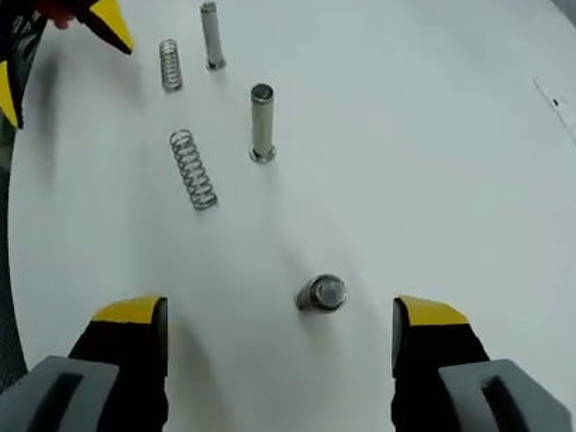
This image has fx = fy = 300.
Let me know the depth of the surface at (320, 345). Report lengths in millimeters. Leave out the unit.
155
Let me know the depth of the surface at (296, 173). Report lengths in millimeters. Leave out the unit.
188
Let me know the depth of the surface at (190, 134). Report lengths in millimeters. Leave out the unit.
191
Let me know the depth of the surface at (197, 301). Report lengths in millimeters. Leave out the unit.
157
Let me know the depth of the surface at (79, 26). Report lengths in millimeters. Leave out the unit.
233
Let me know the depth of the surface at (296, 367). Report lengths in millimeters. Leave out the unit.
149
